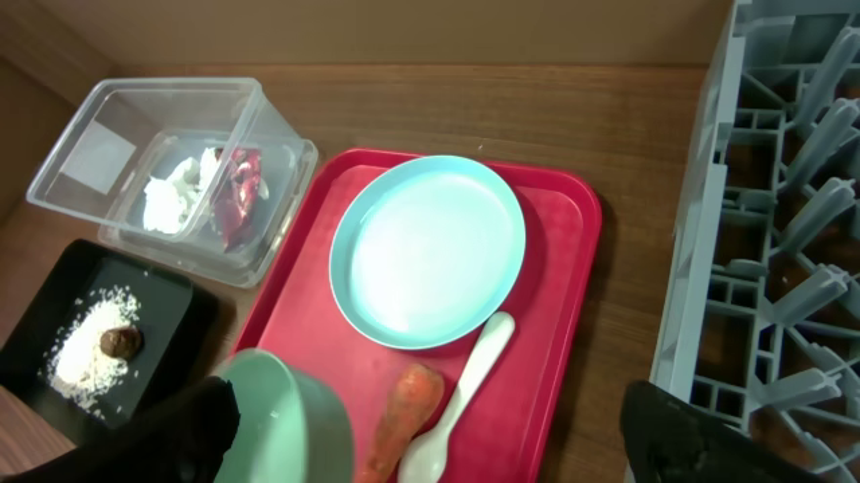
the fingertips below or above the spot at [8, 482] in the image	above
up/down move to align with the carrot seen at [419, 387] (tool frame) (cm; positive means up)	-15.7
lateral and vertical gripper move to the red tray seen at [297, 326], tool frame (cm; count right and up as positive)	(-12.6, -18.0)
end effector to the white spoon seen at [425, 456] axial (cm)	15.4
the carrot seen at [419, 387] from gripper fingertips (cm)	23.3
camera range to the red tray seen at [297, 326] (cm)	42.3
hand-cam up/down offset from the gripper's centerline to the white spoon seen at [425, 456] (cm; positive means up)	-20.7
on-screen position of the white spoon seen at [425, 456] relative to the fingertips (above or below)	below
